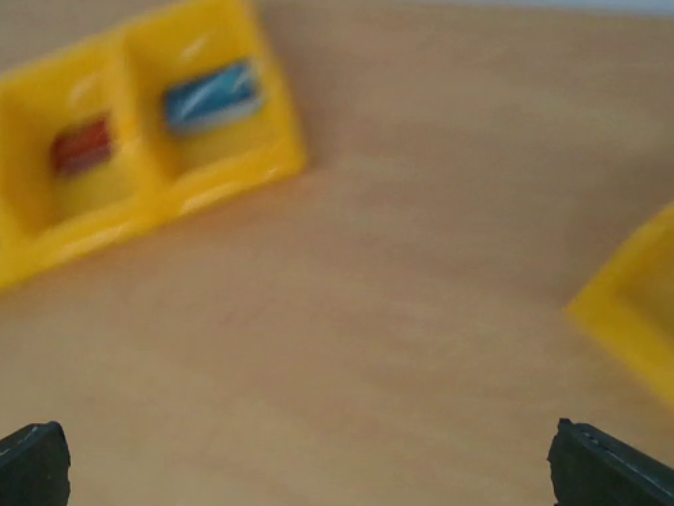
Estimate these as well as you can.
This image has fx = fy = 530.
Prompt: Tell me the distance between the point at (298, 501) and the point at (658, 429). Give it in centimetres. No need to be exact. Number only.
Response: 22

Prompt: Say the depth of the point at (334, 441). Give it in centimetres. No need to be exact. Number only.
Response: 34

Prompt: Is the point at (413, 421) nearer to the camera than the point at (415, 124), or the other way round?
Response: point at (413, 421)

